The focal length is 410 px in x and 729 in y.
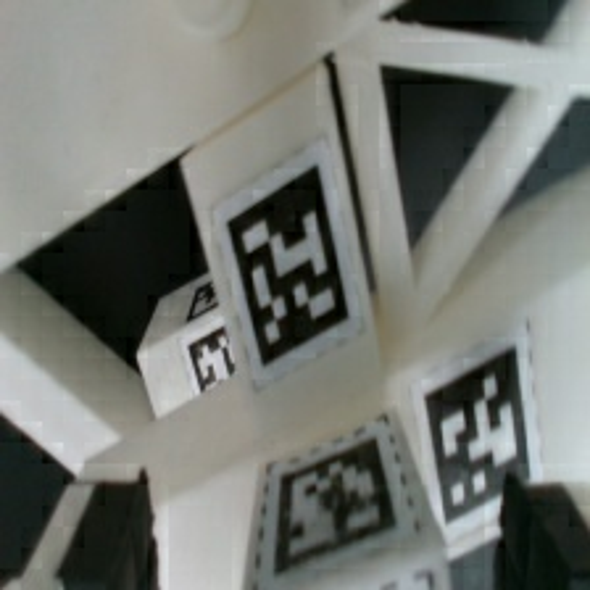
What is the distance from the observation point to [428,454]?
3.80 inches

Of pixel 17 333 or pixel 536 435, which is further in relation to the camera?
pixel 17 333

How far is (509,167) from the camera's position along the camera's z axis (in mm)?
94

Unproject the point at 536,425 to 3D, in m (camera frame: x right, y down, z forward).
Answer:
(0.054, 0.017, 0.095)

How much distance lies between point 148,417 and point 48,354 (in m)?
0.043

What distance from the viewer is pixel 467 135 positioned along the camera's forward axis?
176mm

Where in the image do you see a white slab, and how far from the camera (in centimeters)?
[291, 264], 8.8 centimeters

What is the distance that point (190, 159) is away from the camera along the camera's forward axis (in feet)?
0.275

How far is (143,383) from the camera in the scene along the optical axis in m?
0.196

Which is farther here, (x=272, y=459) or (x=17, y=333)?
(x=17, y=333)

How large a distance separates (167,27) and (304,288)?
0.039m

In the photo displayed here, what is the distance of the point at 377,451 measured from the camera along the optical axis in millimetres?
85

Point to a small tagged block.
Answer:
(196, 346)

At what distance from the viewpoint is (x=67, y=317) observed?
189 mm

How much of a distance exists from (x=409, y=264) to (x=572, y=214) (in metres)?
0.040

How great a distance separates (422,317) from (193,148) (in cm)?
5.6

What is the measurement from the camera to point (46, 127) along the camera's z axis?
0.271ft

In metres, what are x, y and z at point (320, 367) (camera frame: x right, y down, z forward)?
(0.005, 0.010, 0.093)

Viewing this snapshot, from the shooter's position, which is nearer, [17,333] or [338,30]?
[338,30]
